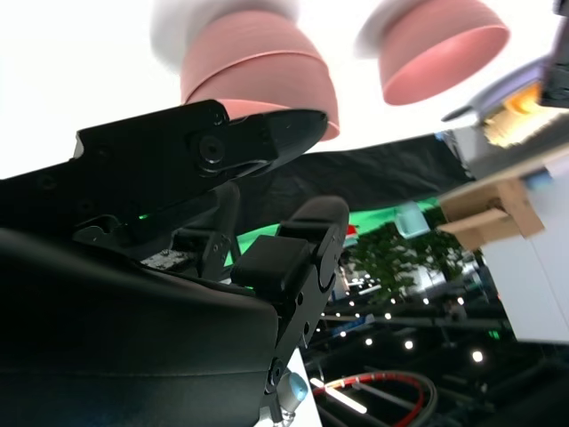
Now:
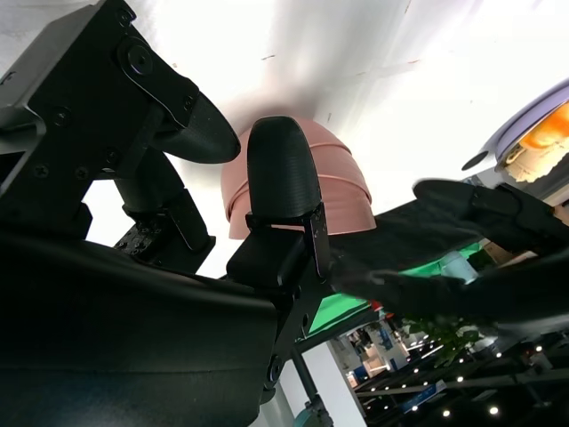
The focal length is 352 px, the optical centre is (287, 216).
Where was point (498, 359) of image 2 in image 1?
[424, 304]
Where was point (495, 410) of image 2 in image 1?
[410, 344]
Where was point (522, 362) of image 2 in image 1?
[443, 309]
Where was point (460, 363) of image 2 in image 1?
[391, 303]
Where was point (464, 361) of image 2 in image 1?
[395, 302]
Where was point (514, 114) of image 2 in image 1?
[508, 71]
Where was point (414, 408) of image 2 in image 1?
[342, 334]
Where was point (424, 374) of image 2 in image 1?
[358, 307]
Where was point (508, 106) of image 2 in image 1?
[505, 60]
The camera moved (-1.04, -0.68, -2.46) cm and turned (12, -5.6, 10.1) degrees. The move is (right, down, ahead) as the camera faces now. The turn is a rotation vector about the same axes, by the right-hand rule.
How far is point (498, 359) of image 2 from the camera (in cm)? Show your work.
Same point in image 1: (424, 304)
Lens distortion: small
With the camera's turn undone = (424, 304) rotated by (-12, 5.6, -10.1) degrees = (500, 361)
Parallax in x = 500 - 498 = 2 px, too small to triangulate
Depth by eye ≈ 475.6 cm
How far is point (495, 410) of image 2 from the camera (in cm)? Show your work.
Same point in image 1: (410, 344)
Lens distortion: small
With the camera's turn undone = (410, 344) rotated by (-12, 5.6, -10.1) degrees = (496, 412)
Parallax in y = 412 - 410 = 2 px, too small to triangulate
Depth by eye ≈ 436.5 cm
